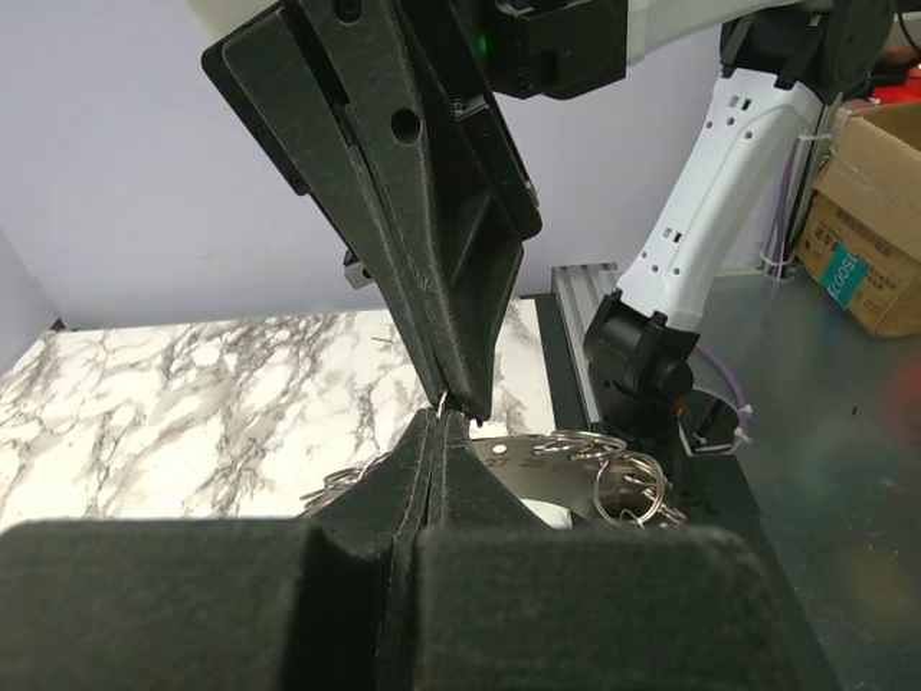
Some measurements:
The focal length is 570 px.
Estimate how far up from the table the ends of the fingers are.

32.8 centimeters

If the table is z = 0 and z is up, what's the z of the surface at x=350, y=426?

0.0 centimeters

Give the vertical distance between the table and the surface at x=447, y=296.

35.3 centimeters

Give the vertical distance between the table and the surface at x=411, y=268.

35.9 centimeters

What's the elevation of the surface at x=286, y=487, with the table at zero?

0.0 centimeters

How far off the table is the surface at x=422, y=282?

35.6 centimeters

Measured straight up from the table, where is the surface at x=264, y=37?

41.1 centimeters

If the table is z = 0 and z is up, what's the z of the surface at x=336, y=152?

38.3 centimeters

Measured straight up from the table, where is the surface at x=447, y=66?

39.4 centimeters

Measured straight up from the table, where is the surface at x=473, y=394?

33.4 centimeters

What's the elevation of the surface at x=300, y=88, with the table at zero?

39.9 centimeters

